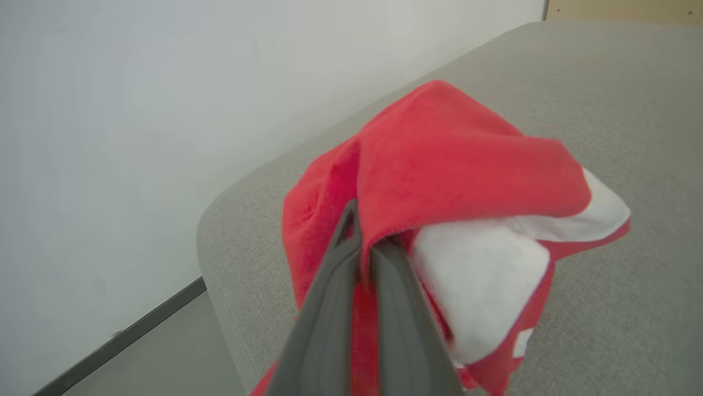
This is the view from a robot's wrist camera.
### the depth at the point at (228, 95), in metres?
0.576 m.

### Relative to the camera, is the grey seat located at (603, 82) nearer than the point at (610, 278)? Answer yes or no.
No.

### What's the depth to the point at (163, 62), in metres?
0.476 m.

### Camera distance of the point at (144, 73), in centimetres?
46.6 cm.

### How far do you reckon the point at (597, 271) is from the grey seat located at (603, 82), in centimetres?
31.4 cm.

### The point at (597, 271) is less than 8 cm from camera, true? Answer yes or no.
No.

